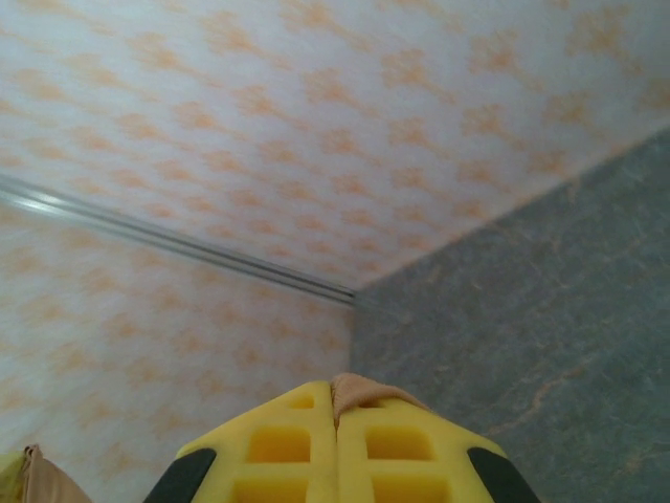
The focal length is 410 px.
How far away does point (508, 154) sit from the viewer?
548 millimetres

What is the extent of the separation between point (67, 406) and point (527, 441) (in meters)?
0.694

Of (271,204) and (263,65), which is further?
(271,204)

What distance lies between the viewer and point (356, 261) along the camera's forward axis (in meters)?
0.868

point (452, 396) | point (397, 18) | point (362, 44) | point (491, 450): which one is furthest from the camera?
point (452, 396)

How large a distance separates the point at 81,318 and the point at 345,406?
2.608ft

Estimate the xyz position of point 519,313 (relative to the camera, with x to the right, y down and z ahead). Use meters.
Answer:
(0.246, 0.090, 0.556)

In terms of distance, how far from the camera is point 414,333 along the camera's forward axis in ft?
2.415

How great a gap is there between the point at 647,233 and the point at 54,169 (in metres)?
0.856

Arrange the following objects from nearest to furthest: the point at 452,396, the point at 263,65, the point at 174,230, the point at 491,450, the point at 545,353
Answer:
the point at 491,450
the point at 263,65
the point at 545,353
the point at 452,396
the point at 174,230

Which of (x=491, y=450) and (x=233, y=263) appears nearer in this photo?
(x=491, y=450)

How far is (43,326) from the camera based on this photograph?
68.7cm

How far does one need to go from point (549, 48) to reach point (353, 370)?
67.9cm

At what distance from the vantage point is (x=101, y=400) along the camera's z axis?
689 mm

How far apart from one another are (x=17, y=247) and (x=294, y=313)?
53.6cm

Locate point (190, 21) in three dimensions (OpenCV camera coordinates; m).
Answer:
(-0.157, -0.238, 0.426)

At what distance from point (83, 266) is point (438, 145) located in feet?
2.172

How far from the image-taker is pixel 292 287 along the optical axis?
95.1 centimetres

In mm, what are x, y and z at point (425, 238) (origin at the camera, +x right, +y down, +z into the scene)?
(160, -18, 760)

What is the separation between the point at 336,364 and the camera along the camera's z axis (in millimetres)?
941

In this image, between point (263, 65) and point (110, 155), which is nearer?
point (263, 65)

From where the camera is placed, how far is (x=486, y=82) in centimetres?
45.4

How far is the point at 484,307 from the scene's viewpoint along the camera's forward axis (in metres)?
0.616
